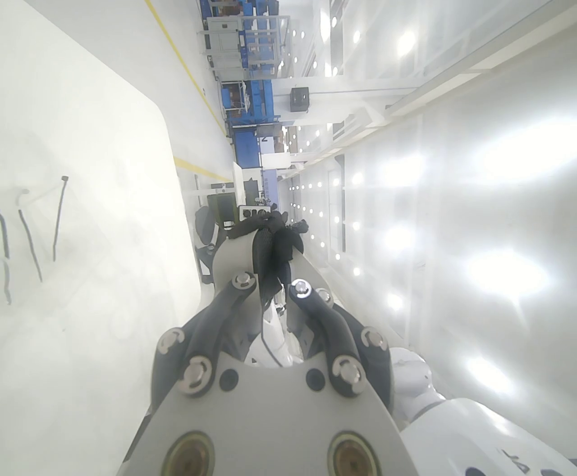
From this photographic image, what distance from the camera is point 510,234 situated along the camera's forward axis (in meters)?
3.725

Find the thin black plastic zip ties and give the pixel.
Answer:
[58, 219]

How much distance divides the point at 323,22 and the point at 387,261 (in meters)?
6.707

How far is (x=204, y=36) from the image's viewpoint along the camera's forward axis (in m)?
4.124

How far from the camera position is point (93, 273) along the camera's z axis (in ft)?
0.928

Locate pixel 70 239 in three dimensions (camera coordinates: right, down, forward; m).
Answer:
(-0.264, 0.004, 0.256)

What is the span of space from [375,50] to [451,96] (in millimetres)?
2315

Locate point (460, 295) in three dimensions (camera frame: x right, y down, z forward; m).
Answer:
(4.053, 1.318, 4.439)

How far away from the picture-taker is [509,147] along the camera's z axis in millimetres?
3715

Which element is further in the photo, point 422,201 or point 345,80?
point 345,80

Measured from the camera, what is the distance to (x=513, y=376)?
3.794 metres

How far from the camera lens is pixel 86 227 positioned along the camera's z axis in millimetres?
282

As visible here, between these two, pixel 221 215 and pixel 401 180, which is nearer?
pixel 221 215

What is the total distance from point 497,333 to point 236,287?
612.3cm

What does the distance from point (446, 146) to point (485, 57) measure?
5.038 ft

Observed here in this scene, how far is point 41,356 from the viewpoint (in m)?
0.208

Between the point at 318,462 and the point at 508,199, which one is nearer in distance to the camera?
the point at 318,462

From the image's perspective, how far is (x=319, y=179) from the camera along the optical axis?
7.212 meters
